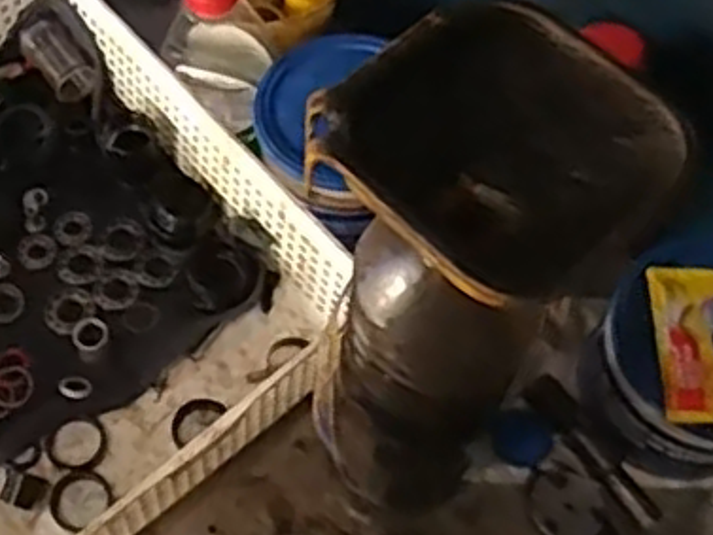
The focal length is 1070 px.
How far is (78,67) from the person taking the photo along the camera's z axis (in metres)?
0.671

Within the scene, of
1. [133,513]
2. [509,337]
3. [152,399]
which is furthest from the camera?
[152,399]

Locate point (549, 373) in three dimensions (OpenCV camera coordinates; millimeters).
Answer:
(106, 59, 622)

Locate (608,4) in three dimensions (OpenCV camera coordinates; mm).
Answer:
(119, -126, 531)

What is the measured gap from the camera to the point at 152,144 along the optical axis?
63.8 centimetres

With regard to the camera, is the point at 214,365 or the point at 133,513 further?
the point at 214,365

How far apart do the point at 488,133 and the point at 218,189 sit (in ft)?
0.954

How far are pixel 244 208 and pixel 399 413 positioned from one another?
0.200 metres

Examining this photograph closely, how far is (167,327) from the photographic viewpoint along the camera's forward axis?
0.622 metres

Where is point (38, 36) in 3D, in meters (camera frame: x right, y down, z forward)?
(-0.207, -0.151, 0.676)

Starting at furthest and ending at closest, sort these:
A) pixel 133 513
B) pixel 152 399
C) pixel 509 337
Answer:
1. pixel 152 399
2. pixel 133 513
3. pixel 509 337

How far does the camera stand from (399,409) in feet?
1.538

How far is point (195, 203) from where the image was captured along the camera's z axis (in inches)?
25.41

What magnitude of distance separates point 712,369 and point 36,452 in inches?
13.81

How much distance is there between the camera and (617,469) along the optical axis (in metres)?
0.594

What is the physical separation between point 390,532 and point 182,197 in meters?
0.230

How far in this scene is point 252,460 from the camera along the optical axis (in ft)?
1.968

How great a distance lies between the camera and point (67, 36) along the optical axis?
0.678m

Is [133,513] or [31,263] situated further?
[31,263]

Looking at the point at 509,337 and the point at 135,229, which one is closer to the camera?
the point at 509,337

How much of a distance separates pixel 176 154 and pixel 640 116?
14.34 inches

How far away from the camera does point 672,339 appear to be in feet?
1.778

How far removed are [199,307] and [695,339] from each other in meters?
0.268
